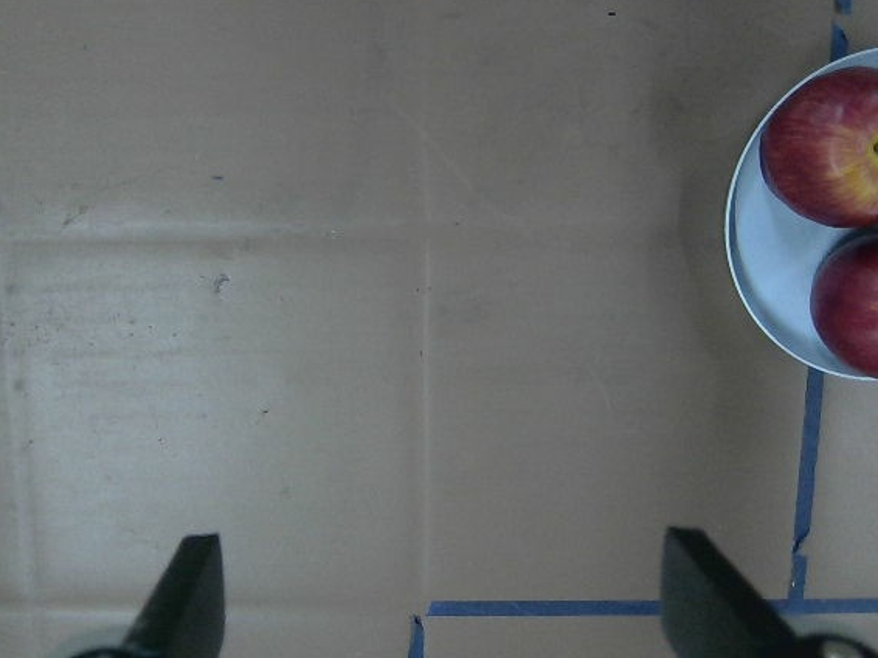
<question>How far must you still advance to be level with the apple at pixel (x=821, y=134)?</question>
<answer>About 19.4 centimetres</answer>
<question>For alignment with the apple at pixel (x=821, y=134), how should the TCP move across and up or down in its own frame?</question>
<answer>Right 19.3 centimetres, then up 11.3 centimetres</answer>
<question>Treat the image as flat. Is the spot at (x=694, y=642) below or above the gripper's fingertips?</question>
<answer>Below</answer>
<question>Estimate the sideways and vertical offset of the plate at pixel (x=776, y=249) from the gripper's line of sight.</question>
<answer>Right 20.7 centimetres, then up 5.6 centimetres</answer>
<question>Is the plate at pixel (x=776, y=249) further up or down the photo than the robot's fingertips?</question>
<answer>Up</answer>
